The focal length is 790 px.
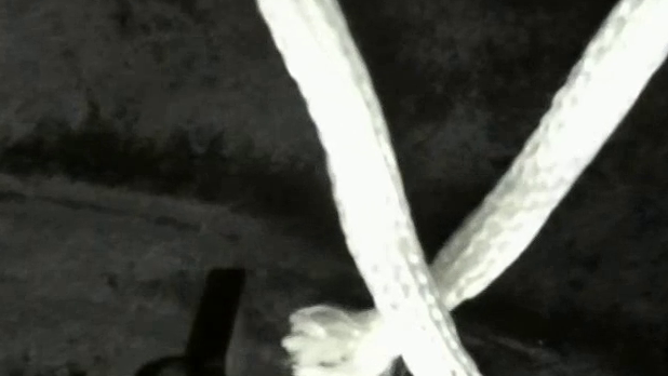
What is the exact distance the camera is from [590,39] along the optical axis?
0.164 metres

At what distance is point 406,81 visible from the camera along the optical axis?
171mm

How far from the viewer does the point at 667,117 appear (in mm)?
171

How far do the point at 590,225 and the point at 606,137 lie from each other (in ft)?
0.072

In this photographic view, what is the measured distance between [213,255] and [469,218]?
0.204ft

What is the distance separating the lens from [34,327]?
0.205m

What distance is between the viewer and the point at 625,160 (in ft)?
0.576

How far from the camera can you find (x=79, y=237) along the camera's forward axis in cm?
19.2

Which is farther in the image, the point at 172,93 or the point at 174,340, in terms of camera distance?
the point at 174,340

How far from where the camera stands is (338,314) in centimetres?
19.3

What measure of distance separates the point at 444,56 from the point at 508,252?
47 mm

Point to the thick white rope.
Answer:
(324, 64)

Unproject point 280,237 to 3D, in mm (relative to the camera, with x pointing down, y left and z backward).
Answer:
(12, 13, -189)

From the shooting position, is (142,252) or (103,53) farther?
(142,252)

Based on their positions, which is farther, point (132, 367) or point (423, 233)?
point (132, 367)

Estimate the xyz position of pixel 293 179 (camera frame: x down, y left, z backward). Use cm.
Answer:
(-0.2, 0.9, -18.3)

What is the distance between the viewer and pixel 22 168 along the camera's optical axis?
0.184 metres

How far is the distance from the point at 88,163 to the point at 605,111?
4.53 inches
